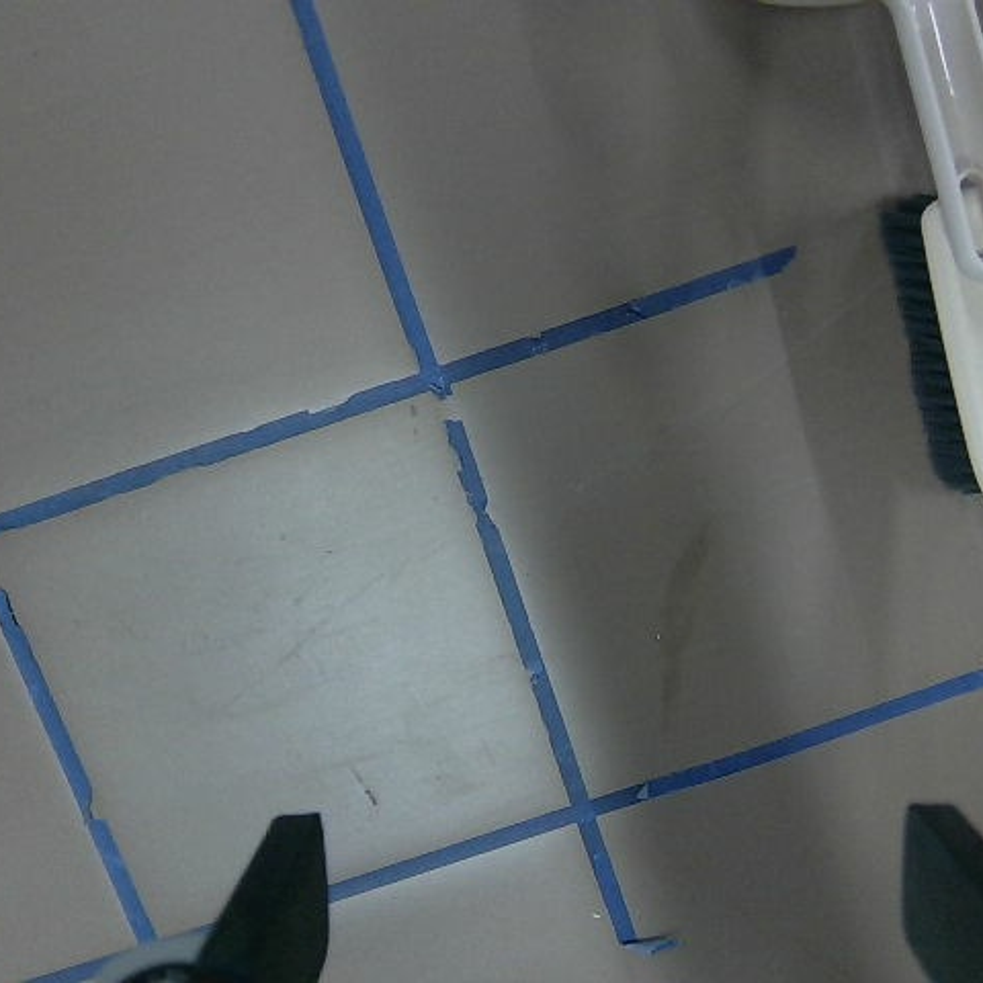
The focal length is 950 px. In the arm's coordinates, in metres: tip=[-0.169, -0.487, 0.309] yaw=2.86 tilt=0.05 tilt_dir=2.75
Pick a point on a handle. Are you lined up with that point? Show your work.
Handle: at (945, 52)
Spot straight below the gripper: (535, 535)
Gap right in the image ≈ 0.170 m
Gap up in the image ≈ 0.208 m
Image right, in the arm's axes = (cos(yaw), sin(yaw)) = (cos(2.86), sin(2.86)) = (-0.961, 0.278)
Image up, in the arm's axes = (-sin(yaw), cos(yaw)) = (-0.278, -0.961)
Move = gap right × image right + gap up × image up = 0.170 × (-0.961, 0.278) + 0.208 × (-0.278, -0.961) = (-0.221, -0.153) m
New position = tip + move = (-0.169, -0.487) + (-0.221, -0.153) = (-0.390, -0.640) m
Length of the move = √((-0.221)² + (-0.153)²) = 0.269 m
Lined up (within 0.02 m)? 0.269 ≥ 0.02, so no
